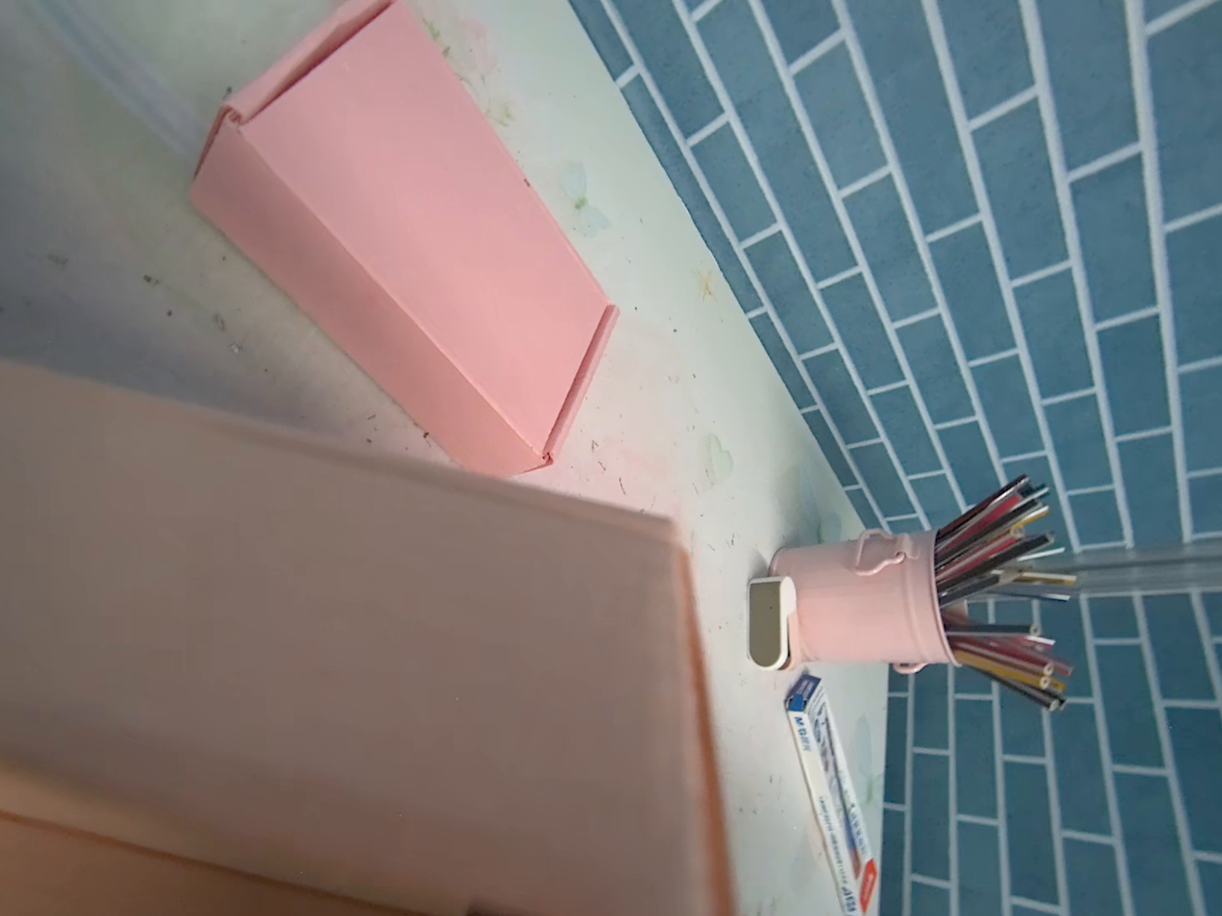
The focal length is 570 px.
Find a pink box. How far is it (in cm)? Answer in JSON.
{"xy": [359, 179], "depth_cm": 19.4}
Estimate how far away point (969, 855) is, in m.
0.567
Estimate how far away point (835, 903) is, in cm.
47.2
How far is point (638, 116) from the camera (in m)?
0.450
